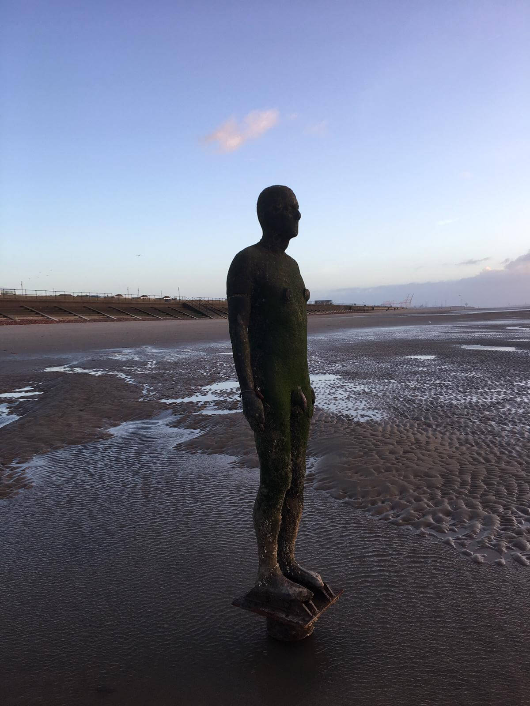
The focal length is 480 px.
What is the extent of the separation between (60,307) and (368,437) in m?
49.4

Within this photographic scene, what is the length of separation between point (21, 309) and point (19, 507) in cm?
4702

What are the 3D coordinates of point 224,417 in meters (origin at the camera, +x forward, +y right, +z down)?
(8.34, -0.70, 1.11)

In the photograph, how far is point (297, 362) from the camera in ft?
9.75

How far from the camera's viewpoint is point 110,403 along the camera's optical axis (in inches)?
382

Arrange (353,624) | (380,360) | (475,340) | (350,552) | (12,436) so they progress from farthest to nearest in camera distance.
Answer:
(475,340) → (380,360) → (12,436) → (350,552) → (353,624)

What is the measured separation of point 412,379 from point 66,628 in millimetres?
10287

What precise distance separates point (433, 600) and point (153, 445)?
15.3 ft

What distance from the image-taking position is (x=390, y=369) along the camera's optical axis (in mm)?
13805

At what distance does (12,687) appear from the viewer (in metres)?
2.42

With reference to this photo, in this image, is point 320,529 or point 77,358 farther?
point 77,358

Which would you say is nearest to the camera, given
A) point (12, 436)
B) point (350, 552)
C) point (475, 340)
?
point (350, 552)

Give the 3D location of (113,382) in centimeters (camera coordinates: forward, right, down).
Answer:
(1199, -376, 73)

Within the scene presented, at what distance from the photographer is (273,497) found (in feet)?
9.37

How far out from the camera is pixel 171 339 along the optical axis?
2561 cm

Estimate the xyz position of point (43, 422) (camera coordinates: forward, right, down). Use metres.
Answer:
(8.16, -3.75, 1.17)

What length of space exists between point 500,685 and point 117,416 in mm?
7435

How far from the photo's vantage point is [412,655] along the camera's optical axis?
259 cm

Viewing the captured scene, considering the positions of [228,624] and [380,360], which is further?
[380,360]

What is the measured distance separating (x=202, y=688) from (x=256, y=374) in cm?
162

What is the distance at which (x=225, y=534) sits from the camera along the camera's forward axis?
4.12 m

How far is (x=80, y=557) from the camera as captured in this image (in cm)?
377

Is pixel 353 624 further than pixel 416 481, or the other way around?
pixel 416 481
